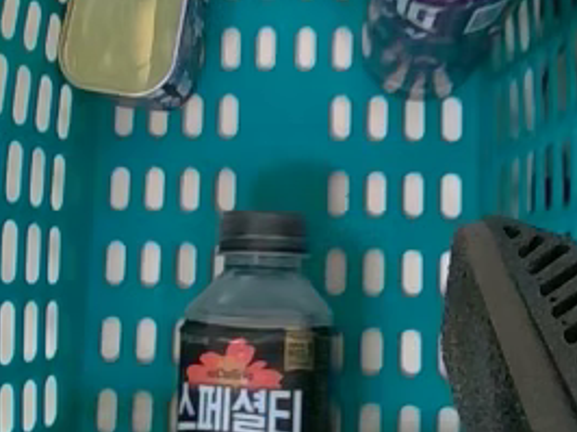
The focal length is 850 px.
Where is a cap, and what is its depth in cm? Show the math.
Location: (246, 231)
Edges: (220, 230), (304, 233)
Size in the image = sqrt((304 - 220)^2 + (233 - 230)^2) = 84 px
Actual size ≈ 3.6 cm
Depth = focal length * actual size / size in the image = 850 * 3.6 / 84 = 36.4 cm
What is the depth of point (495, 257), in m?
0.109
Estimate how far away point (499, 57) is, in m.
0.377
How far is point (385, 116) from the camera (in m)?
0.417
